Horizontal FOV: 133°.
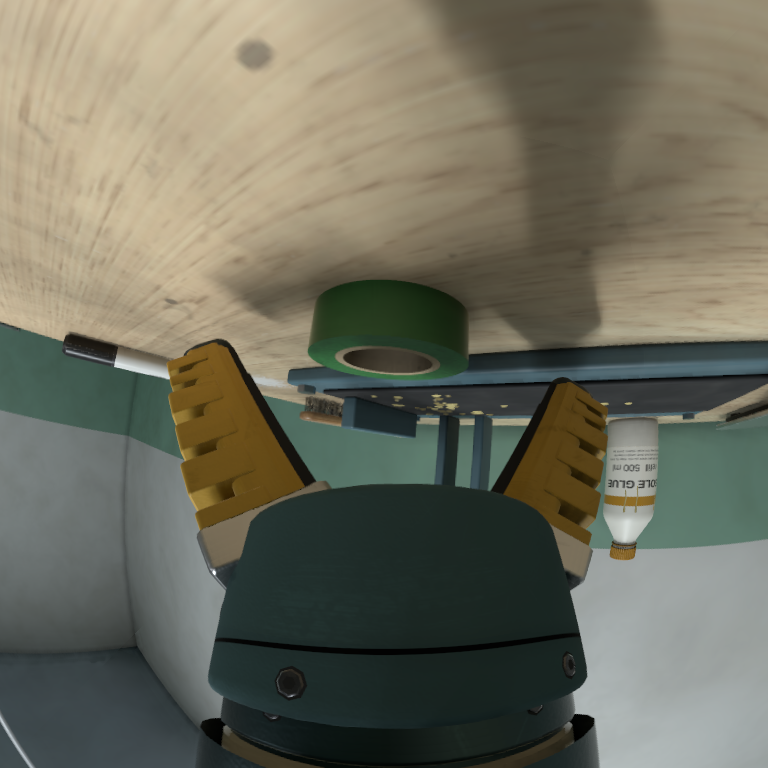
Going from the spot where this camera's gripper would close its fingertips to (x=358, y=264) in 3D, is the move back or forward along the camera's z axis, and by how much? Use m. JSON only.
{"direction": "back", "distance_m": 0.025}

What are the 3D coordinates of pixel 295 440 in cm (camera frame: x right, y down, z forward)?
(-22.1, 14.1, 80.2)

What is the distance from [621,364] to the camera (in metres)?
0.12

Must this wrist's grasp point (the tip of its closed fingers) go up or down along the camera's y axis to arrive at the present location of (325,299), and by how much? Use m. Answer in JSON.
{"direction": "up", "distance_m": 0.032}

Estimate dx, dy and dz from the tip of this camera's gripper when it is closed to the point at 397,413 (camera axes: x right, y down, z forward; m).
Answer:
(0.008, 0.023, 0.170)

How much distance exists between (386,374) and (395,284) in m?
0.06

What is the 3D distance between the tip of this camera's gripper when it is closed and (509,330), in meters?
0.06

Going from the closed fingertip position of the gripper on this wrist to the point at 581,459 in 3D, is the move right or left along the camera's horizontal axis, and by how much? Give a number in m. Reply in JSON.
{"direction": "right", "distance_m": 0.049}

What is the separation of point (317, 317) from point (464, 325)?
0.05 meters

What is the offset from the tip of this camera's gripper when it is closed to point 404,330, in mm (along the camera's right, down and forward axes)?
(2, -19, -20)

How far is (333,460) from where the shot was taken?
2.374 feet

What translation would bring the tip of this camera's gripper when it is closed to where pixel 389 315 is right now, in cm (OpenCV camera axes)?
(-0.2, -2.4, -1.9)

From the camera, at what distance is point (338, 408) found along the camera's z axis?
1.339ft

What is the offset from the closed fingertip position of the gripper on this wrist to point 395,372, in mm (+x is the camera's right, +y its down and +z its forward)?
(1, -8, 27)

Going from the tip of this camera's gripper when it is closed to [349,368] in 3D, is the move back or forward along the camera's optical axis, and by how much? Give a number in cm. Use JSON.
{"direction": "forward", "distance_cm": 2.5}

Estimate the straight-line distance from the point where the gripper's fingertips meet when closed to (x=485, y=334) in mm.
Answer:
52

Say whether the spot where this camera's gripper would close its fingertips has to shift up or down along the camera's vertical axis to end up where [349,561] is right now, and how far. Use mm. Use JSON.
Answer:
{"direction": "down", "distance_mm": 19}

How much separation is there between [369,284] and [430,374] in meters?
0.05

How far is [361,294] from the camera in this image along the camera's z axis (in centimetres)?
10.2

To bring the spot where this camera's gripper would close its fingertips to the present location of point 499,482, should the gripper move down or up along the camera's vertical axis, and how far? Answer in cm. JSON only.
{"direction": "down", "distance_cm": 2.0}
